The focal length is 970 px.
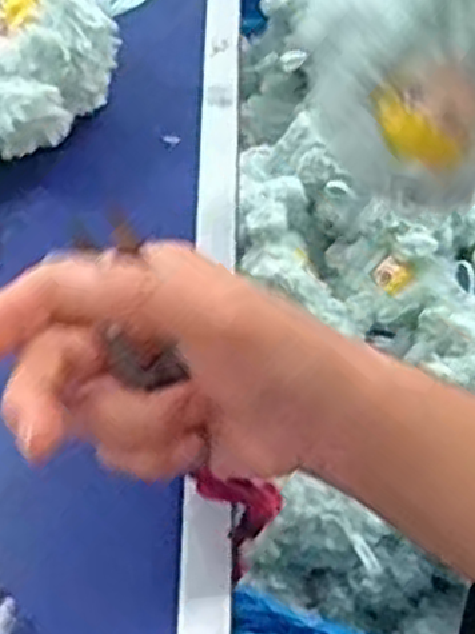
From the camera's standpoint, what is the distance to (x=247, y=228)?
0.89 metres

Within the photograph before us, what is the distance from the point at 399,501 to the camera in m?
0.36

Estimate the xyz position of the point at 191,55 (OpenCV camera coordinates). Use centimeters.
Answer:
(-2.6, -14.7, 54.5)

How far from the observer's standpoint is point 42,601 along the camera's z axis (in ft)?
1.23

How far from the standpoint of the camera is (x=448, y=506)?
0.35 metres

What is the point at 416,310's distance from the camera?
867 millimetres

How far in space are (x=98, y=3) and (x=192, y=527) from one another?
277 mm

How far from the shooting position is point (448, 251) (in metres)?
0.89

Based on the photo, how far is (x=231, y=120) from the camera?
520 millimetres

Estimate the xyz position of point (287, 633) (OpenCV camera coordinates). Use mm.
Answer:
(39, 243, 760)

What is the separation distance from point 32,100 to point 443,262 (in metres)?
0.51

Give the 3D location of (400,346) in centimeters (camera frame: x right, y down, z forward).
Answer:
(15.0, 2.7, 88.3)

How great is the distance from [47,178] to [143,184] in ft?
0.16

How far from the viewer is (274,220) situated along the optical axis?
87.7cm

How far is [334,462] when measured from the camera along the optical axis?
355 mm
